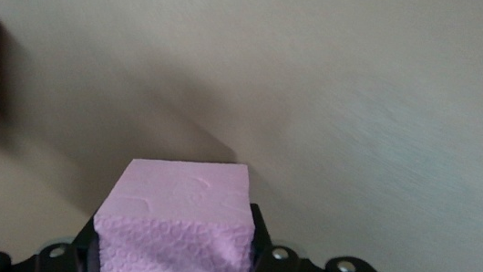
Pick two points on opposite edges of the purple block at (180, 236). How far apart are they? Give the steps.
Real size ≈ 5.5 cm
Endpoints: (99, 236), (251, 236)
Apparent size = 251 - 99 = 152 px
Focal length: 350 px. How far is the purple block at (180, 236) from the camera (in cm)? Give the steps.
Depth = focal length * real size / apparent size = 350 * 5.5 / 152 = 12.7 cm
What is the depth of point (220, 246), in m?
0.125
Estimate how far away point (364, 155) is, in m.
0.186
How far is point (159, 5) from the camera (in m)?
0.179
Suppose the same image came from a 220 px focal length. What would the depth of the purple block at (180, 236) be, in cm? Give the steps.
Depth = focal length * real size / apparent size = 220 * 5.5 / 152 = 8.0 cm
